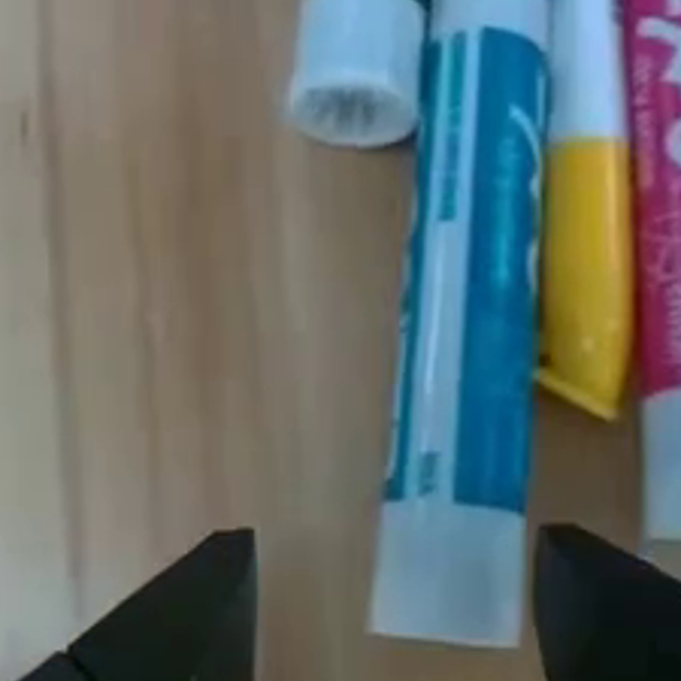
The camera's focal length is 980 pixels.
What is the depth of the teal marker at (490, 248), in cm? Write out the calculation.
True span ≈ 1.7 cm
Edges: (409, 243), (539, 251)
Span in the image = √((539 − 409)² + (251 − 243)²) = 130 px
Distance from the camera = focal length × true span / span in the image = 980 × 1.7 / 130 = 12.8 cm
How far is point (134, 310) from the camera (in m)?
0.140
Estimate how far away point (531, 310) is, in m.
0.127
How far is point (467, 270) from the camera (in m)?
0.124
